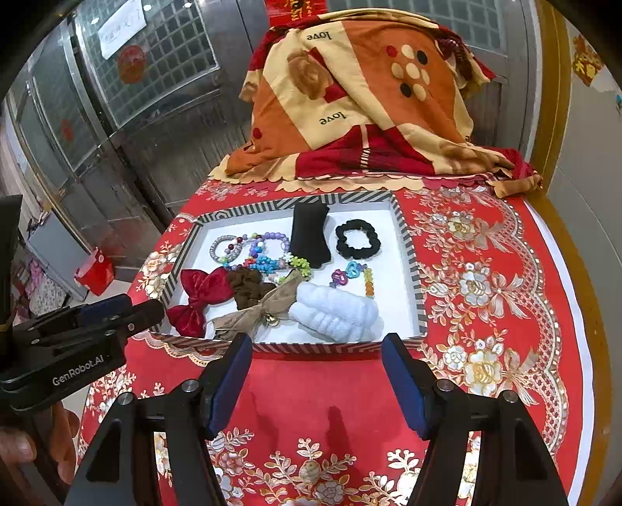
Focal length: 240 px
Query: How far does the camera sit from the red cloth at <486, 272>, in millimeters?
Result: 256 mm
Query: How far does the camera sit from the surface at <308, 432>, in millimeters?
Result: 195 mm
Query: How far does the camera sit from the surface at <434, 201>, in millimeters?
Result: 352 mm
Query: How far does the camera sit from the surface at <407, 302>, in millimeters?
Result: 254 mm
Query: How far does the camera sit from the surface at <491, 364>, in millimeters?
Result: 191 mm
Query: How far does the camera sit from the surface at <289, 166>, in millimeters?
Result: 448 mm
